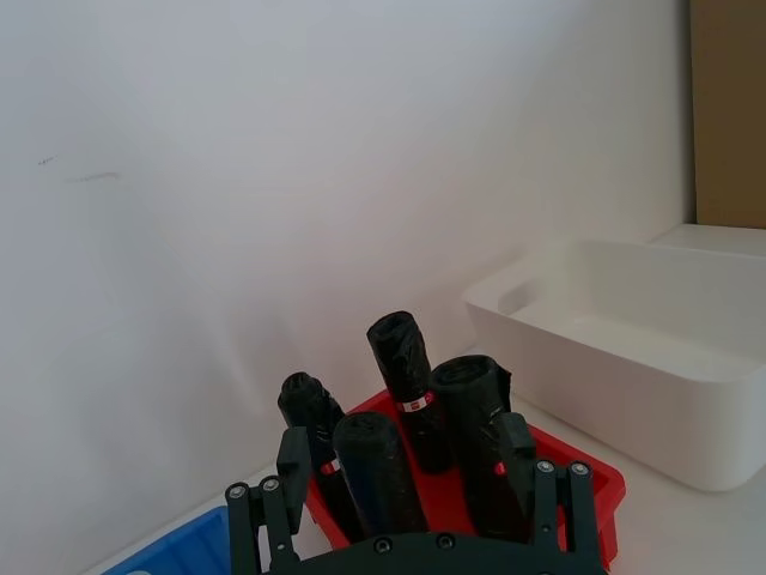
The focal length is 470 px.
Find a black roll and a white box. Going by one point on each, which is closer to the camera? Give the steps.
Black roll: pixel (395, 338), depth ≈ 39.4 cm
White box: pixel (637, 342), depth ≈ 54.7 cm
Depths: 39.4 < 54.7
Closer to the camera: black roll
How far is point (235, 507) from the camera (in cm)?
15.1
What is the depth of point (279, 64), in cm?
47.5
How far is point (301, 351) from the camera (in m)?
0.54
